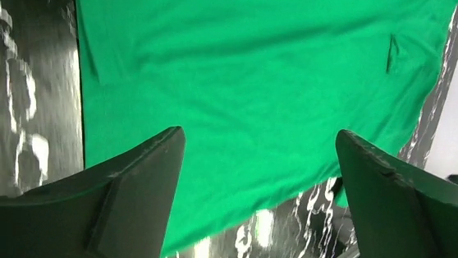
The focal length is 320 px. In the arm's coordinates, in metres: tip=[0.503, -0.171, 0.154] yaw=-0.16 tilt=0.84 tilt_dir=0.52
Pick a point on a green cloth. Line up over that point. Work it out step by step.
Green cloth: at (265, 35)
Going straight down, the gripper lands at: (146, 68)
Offset right in the image ~ 0.115 m
Offset up in the image ~ 0.011 m
Image right, in the arm's axes = (cos(yaw), sin(yaw)) = (cos(-0.16), sin(-0.16)) = (0.987, -0.159)
Image up, in the arm's axes = (-sin(yaw), cos(yaw)) = (0.159, 0.987)
Move = offset right * image right + offset up * image up = 0.115 * (0.987, -0.159) + 0.011 * (0.159, 0.987) = (0.115, -0.007) m
Goal = tip + move = (0.503, -0.171) + (0.115, -0.007) = (0.618, -0.178) m
Distance to move = sqrt(0.115**2 + (-0.007)**2) = 0.115 m
Already lined up (within 0.02 m)? 0.115 >= 0.02, so no
